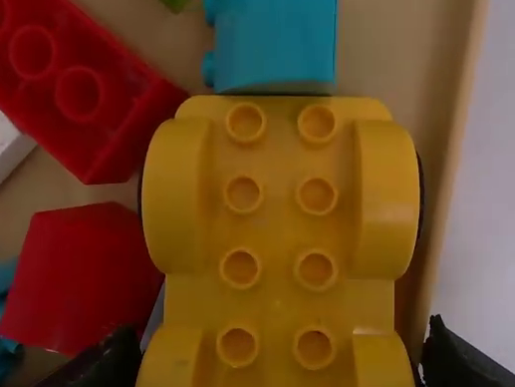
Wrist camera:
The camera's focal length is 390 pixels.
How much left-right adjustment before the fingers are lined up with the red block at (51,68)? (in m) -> 0.054 m to the left.
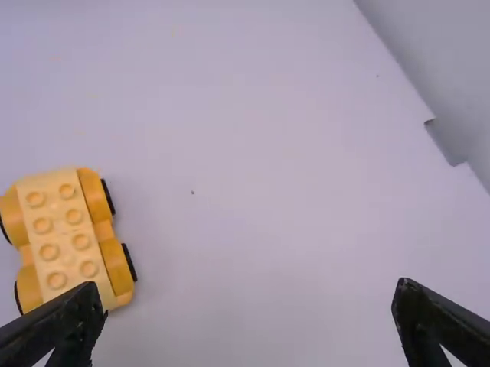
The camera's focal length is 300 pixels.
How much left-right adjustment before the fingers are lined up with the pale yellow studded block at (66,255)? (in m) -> 0.099 m to the left.
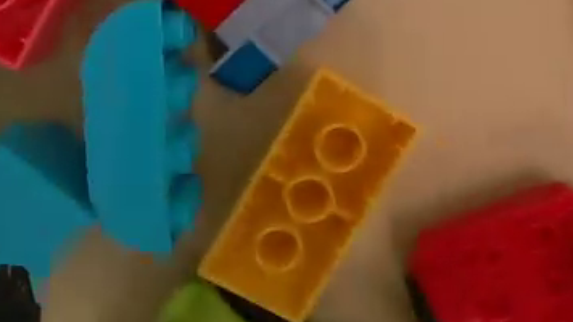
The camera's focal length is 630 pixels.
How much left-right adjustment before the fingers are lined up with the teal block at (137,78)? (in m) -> 0.044 m to the left.
